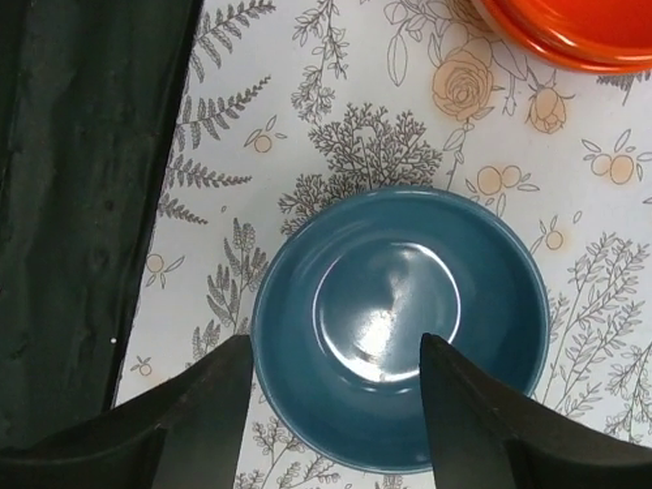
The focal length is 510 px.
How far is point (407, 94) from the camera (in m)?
0.22
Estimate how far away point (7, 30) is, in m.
0.21
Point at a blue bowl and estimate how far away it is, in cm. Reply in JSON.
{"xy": [398, 264], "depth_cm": 23.0}
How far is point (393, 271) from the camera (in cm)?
23.1
